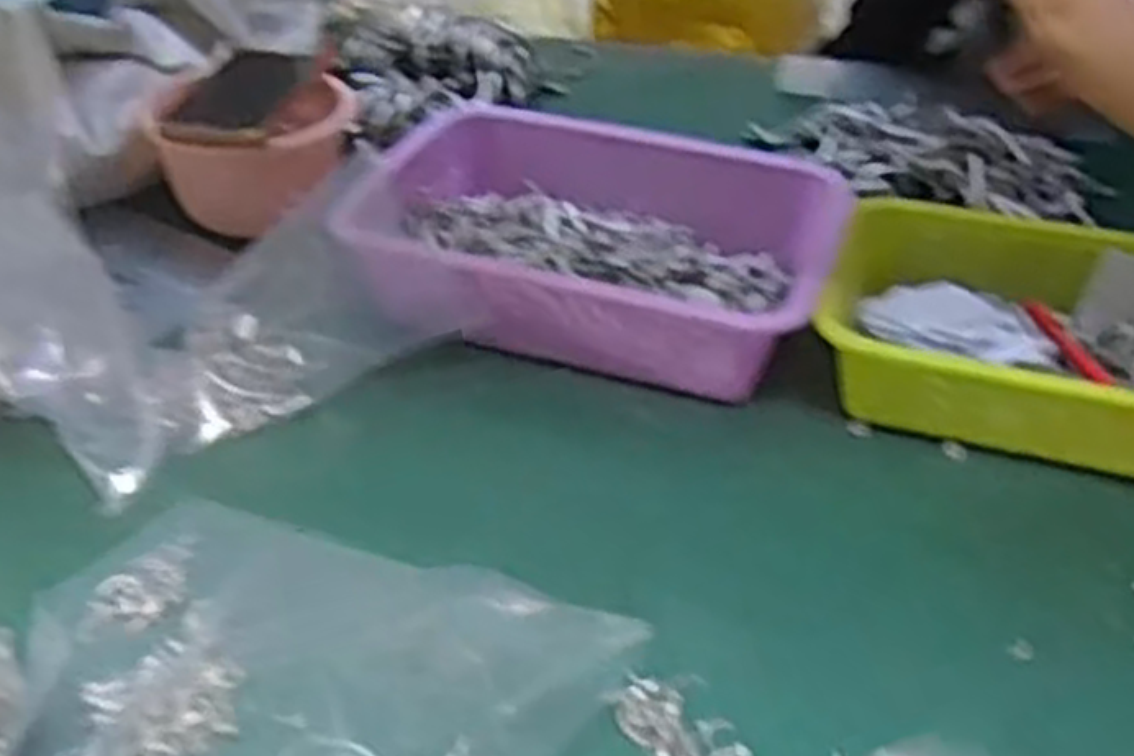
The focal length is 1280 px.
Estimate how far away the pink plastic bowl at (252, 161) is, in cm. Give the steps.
Edges: (144, 124), (352, 124)
Physical size ≈ 15.4 cm
Size in the image = 352 - 144 = 208 px
Distance from the camera = focal length · physical size / size in the image = 1280 · 15.4 / 208 = 94.8 cm
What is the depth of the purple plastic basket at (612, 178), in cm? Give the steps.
Edges: (343, 197), (818, 303)
Physical size ≈ 32.8 cm
Size in the image = √((818 - 343)² + (303 - 197)²) = 487 px
Distance from the camera = focal length · physical size / size in the image = 1280 · 32.8 / 487 = 86.2 cm
